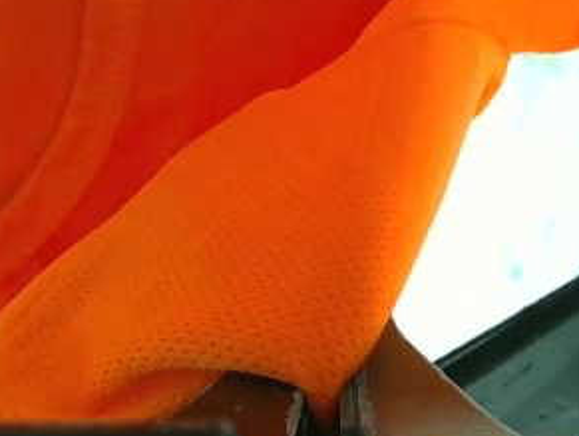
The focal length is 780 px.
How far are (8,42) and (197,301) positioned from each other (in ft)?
0.396

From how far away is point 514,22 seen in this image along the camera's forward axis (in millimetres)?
287

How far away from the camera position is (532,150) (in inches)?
14.48

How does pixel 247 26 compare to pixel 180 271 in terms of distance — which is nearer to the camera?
pixel 180 271

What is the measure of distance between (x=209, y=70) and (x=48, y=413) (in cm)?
14.5

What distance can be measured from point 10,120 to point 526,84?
232mm

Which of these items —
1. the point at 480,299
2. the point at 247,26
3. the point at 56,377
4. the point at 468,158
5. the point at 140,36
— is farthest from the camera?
the point at 480,299

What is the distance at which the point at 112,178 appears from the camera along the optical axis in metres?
0.222

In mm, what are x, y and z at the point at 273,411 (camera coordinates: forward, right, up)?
(81, -2, -20)

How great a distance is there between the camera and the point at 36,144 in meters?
0.208

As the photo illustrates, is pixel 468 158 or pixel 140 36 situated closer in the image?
pixel 140 36

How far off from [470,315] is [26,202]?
0.244 metres

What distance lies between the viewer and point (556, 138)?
37.8 centimetres

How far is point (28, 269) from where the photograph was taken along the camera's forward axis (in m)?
0.213

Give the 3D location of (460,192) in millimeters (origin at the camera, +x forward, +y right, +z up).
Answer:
(342, 76, 12)

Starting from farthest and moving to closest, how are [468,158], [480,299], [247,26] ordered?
[480,299] > [468,158] > [247,26]

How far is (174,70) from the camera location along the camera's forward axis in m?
0.226

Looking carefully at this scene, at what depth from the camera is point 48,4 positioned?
199 mm

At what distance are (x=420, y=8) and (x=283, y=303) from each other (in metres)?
0.139

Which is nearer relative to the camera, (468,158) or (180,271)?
(180,271)

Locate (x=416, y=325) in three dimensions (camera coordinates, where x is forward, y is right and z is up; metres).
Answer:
(0.358, 0.059, -0.049)

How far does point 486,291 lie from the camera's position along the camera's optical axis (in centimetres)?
38.8

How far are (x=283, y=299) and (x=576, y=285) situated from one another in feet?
1.284
